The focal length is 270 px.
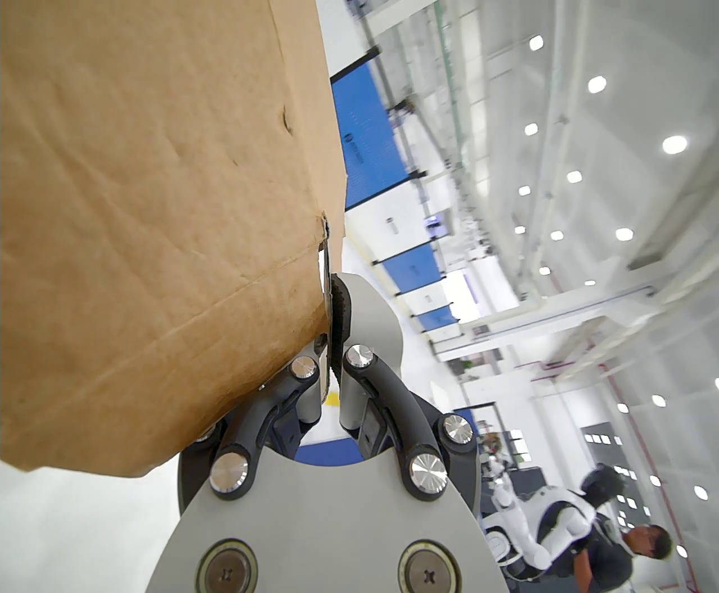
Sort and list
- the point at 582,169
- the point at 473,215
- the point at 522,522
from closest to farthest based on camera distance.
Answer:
1. the point at 522,522
2. the point at 582,169
3. the point at 473,215

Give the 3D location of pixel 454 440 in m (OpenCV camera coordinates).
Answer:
(0.030, 0.038, 0.068)

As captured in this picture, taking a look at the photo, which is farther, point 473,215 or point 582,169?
point 473,215

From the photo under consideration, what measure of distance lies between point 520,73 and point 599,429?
22.452 feet

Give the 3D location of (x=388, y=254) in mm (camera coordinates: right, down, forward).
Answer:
(803, -620, 4465)

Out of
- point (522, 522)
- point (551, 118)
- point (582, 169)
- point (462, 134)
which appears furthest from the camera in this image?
point (462, 134)

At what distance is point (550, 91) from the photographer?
3263 mm

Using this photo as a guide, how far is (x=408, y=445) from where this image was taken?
0.212ft

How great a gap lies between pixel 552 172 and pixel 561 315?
2.585m

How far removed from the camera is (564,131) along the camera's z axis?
3.542 m

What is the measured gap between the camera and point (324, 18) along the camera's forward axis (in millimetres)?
1885

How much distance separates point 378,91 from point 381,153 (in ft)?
2.098

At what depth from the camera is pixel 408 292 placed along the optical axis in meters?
5.162

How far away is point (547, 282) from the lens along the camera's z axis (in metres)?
5.717

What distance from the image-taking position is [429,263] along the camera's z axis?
4.618 meters

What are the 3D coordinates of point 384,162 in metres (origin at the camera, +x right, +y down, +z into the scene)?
(0.519, -1.490, 3.037)

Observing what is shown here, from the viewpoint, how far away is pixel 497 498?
1406 millimetres

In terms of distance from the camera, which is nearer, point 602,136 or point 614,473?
point 614,473

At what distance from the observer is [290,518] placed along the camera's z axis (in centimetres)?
5.2

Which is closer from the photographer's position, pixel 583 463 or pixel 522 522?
pixel 522 522

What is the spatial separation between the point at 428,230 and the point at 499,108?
2856 millimetres

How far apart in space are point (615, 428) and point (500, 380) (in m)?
2.335

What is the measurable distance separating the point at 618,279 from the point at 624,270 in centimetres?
17.7
